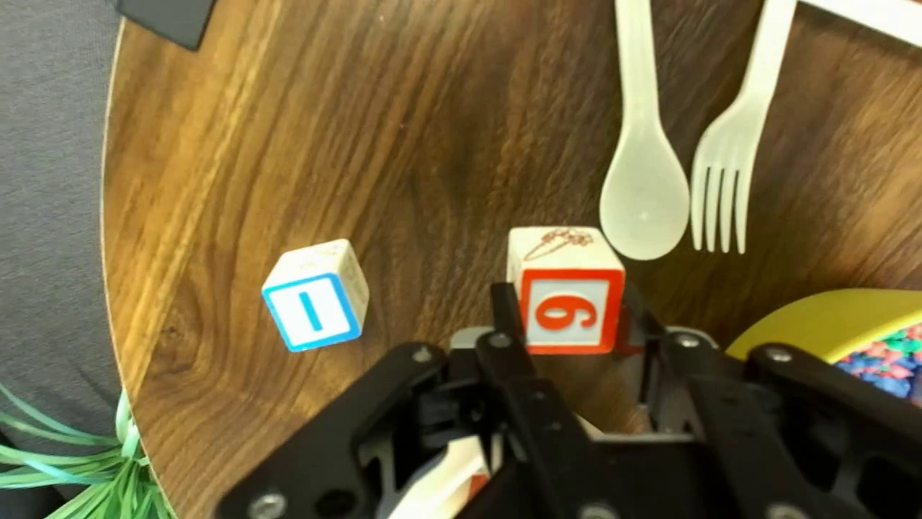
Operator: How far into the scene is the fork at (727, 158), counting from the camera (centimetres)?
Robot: Somewhere near 21.3 cm.
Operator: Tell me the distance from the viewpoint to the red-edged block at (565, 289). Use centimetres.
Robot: It's about 15.3 cm away.
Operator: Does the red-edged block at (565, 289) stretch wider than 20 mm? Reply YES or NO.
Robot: YES
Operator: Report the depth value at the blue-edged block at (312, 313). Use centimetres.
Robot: 19.6 cm from the camera.
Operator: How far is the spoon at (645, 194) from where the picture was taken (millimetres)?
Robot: About 212 mm.
